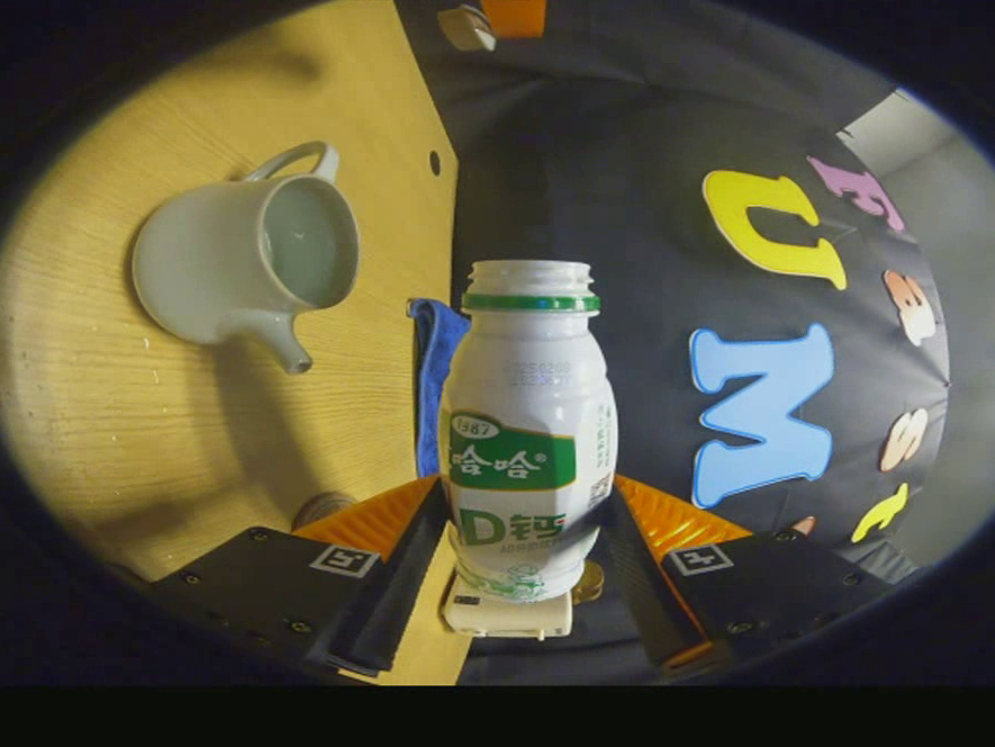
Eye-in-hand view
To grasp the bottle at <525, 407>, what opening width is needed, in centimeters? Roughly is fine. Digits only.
6
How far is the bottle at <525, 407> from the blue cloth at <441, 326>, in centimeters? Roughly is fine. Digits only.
31
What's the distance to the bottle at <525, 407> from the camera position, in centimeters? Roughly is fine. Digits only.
10
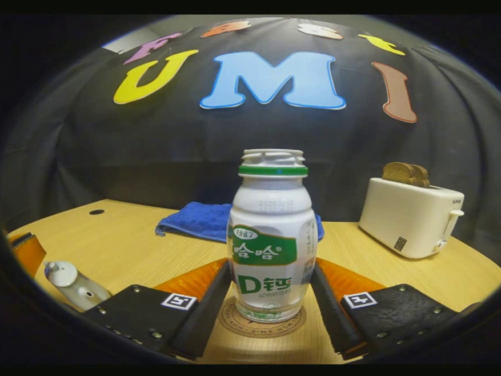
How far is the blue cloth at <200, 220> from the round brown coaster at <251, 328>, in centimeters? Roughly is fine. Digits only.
30
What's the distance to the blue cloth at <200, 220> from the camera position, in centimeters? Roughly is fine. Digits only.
37
